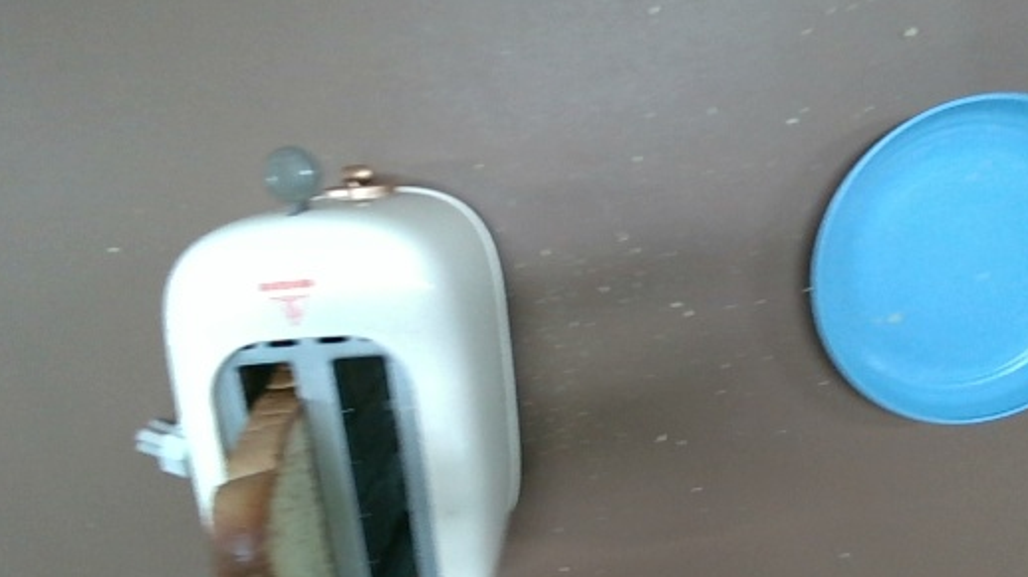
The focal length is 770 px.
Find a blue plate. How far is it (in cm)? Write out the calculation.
Location: (983, 246)
Opposite edges: (980, 96), (980, 419)
Apparent size = 419 - 96 = 323 px
Actual size ≈ 19.7 cm
Depth = focal length × actual size / apparent size = 770 × 19.7 / 323 = 47.0 cm
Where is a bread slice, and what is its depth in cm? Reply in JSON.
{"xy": [272, 554], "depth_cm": 28.2}
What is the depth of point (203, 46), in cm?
43.8
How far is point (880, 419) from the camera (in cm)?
51.2
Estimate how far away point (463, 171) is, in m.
0.461
